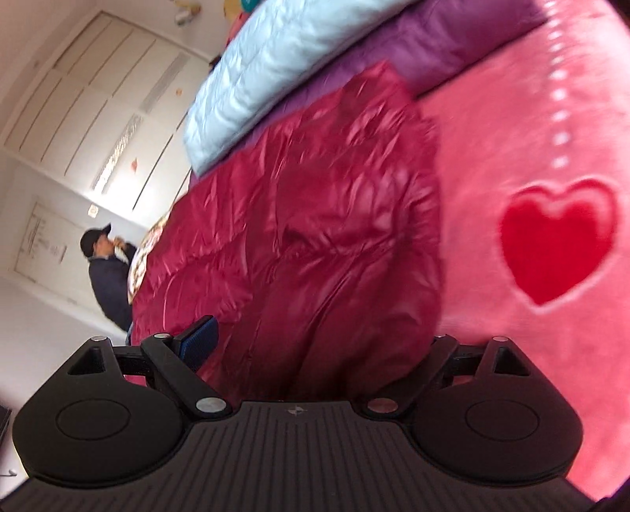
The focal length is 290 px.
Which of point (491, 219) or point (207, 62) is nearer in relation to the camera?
point (491, 219)

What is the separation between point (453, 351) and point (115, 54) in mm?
3096

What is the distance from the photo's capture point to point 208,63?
7.161 feet

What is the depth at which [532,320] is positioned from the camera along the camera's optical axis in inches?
3.44

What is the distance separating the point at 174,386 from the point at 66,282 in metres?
3.093

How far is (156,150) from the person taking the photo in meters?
2.159

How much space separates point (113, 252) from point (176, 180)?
3.286 ft

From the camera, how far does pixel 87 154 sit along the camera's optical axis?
1.867m

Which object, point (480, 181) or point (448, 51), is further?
point (448, 51)

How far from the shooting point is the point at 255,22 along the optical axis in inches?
10.99

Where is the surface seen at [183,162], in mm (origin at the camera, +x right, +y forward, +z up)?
(-1081, 2281, 807)

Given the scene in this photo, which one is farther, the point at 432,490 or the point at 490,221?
the point at 490,221

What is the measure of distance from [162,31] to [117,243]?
2019 mm

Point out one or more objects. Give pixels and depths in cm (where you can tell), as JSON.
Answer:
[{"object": "crimson jacket", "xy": [315, 220]}, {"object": "dark cap", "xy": [94, 241], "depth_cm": 146.4}, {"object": "red heart", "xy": [556, 240], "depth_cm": 8.9}]

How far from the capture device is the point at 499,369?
76 millimetres

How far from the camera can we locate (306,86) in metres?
0.265

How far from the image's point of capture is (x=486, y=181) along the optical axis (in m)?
0.129

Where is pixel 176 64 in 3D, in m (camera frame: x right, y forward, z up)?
(-1.203, 2.058, 1.744)
